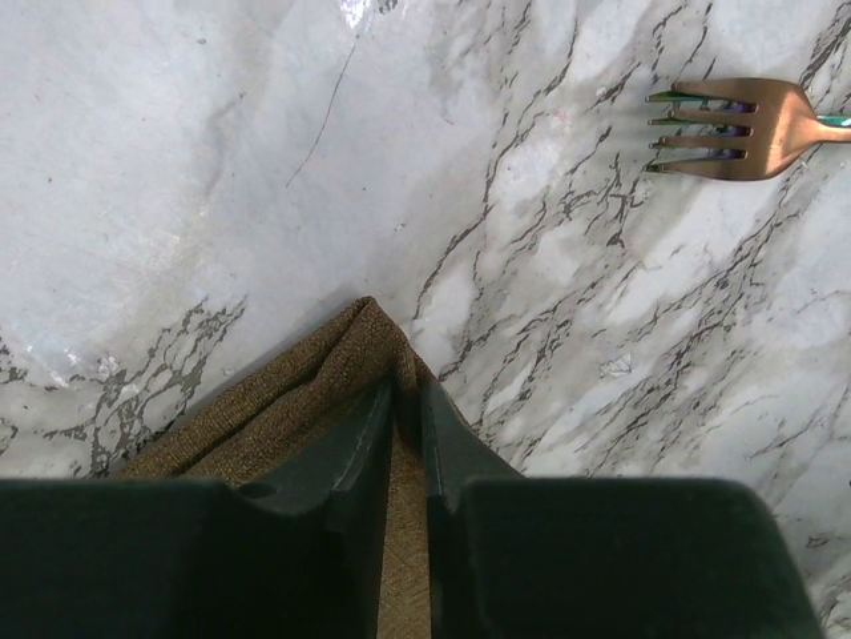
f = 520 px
If this photo were printed as a transparency, would the brown napkin at (285, 405) appear on the right or left when viewed face-down?
Answer: Right
Would the brown napkin at (285, 405) sit on the left once the photo is rotated through 180 degrees?
Answer: No
